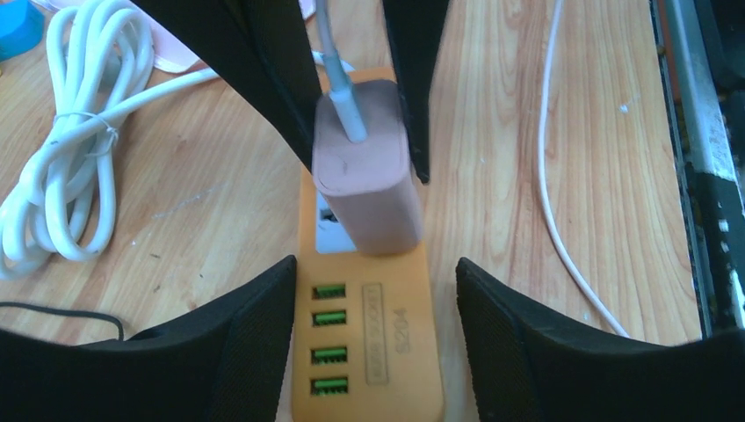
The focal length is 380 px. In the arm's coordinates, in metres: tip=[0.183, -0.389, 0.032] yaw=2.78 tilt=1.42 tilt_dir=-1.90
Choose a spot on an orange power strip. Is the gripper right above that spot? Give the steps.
Orange power strip: at (365, 356)
Going straight down, the gripper lands at: (377, 261)
Offset right in the picture: about -0.001 m
Offset up in the picture: about -0.038 m
Picture right, in the arm's axes = (cos(yaw), sin(yaw)) = (cos(2.78), sin(2.78)) = (-0.935, 0.354)
Picture up, in the arm's axes = (-sin(yaw), cos(yaw)) = (-0.354, -0.935)
Move = offset right * picture right + offset up * picture up = -0.001 * (-0.935, 0.354) + (-0.038) * (-0.354, -0.935) = (0.014, 0.035) m
New position = tip + move = (0.183, -0.389) + (0.014, 0.035) = (0.197, -0.354) m
Distance to move = sqrt(0.014^2 + 0.035^2) = 0.038 m
Lined up (within 0.02 m)? 0.038 >= 0.02, so no
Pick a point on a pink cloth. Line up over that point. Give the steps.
Pink cloth: at (177, 59)
Going straight down, the gripper lands at: (377, 261)
Offset right in the picture: about -0.146 m
Offset up in the picture: about 0.163 m
Picture right, in the arm's axes = (cos(yaw), sin(yaw)) = (cos(2.78), sin(2.78)) = (-0.935, 0.354)
Picture up, in the arm's axes = (-sin(yaw), cos(yaw)) = (-0.354, -0.935)
Move = offset right * picture right + offset up * picture up = -0.146 * (-0.935, 0.354) + 0.163 * (-0.354, -0.935) = (0.079, -0.204) m
New position = tip + move = (0.183, -0.389) + (0.079, -0.204) = (0.262, -0.593) m
Distance to move = sqrt(0.079^2 + (-0.204)^2) = 0.219 m
Lined up already (within 0.02 m)? 0.219 >= 0.02, so no
